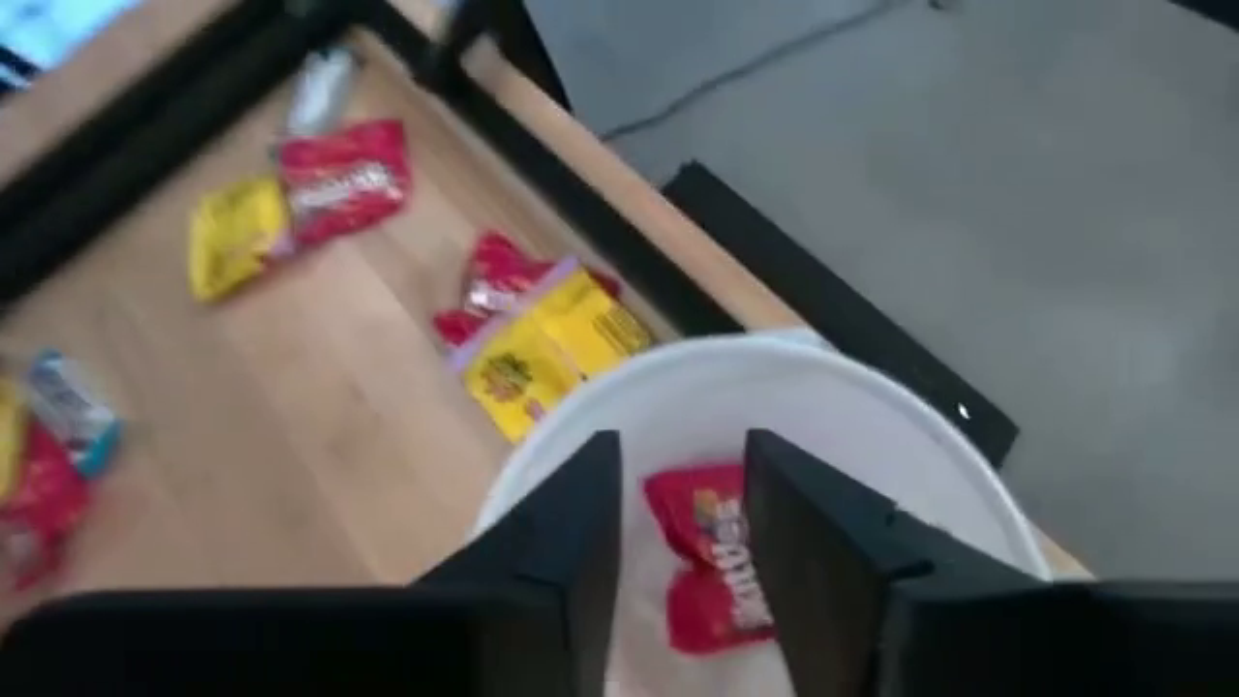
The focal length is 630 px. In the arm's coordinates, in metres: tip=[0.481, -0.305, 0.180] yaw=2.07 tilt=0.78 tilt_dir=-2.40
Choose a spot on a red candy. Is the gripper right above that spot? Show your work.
Red candy: pixel (721, 620)
Where the gripper would land: (751, 546)
Error right in the image ≈ -0.012 m
Error up in the image ≈ -0.029 m
Image right, in the arm's axes = (cos(yaw), sin(yaw)) = (cos(2.07), sin(2.07)) = (-0.479, 0.878)
Image up, in the arm's axes = (-sin(yaw), cos(yaw)) = (-0.878, -0.479)
Move = error right × image right + error up × image up = -0.012 × (-0.479, 0.878) + (-0.029) × (-0.878, -0.479) = (0.031, 0.003) m
Target = tip + move = (0.481, -0.305) + (0.031, 0.003) = (0.512, -0.302) m
Length of the move = √(0.031² + 0.003²) = 0.031 m
Lined up (within 0.02 m)? 0.031 ≥ 0.02, so no
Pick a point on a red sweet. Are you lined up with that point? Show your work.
Red sweet: pixel (345, 175)
Where the gripper would land: (751, 546)
Error right in the image ≈ -0.215 m
Error up in the image ≈ 0.204 m
Image right, in the arm's axes = (cos(yaw), sin(yaw)) = (cos(2.07), sin(2.07)) = (-0.479, 0.878)
Image up, in the arm's axes = (-sin(yaw), cos(yaw)) = (-0.878, -0.479)
Move = error right × image right + error up × image up = -0.215 × (-0.479, 0.878) + 0.204 × (-0.878, -0.479) = (-0.076, -0.286) m
Target = tip + move = (0.481, -0.305) + (-0.076, -0.286) = (0.405, -0.591) m
Length of the move = √((-0.076)² + (-0.286)²) = 0.296 m
Lined up (within 0.02 m)? 0.296 ≥ 0.02, so no
